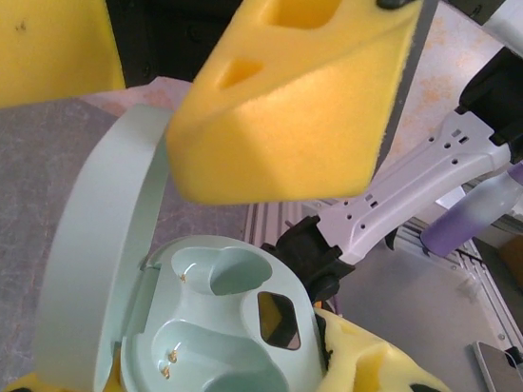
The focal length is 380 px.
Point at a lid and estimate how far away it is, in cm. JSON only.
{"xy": [102, 240], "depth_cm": 5.6}
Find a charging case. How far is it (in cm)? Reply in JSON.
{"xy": [210, 323], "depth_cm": 7.8}
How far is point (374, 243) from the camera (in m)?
0.415
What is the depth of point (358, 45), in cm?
4.9
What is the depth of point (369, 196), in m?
0.413
